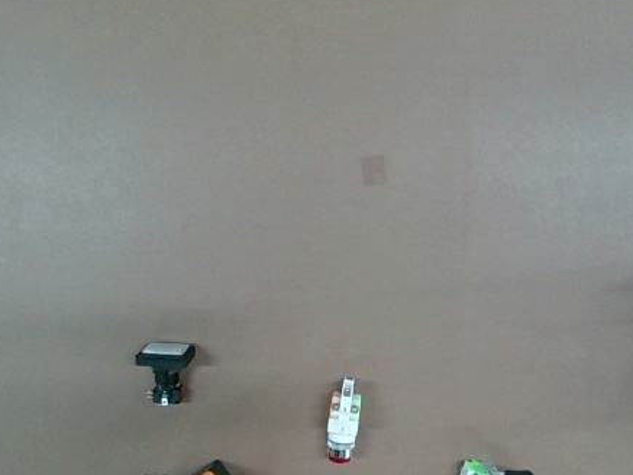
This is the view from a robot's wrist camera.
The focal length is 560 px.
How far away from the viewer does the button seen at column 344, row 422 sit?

54.5 centimeters

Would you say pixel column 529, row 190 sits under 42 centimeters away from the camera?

nope

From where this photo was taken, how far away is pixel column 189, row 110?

59.0 centimeters

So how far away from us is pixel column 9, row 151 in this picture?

60.7 centimeters

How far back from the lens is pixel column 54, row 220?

60.5 centimeters

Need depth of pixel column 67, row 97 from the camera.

60.0 centimeters

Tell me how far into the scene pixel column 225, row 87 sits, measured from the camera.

58.6 centimeters

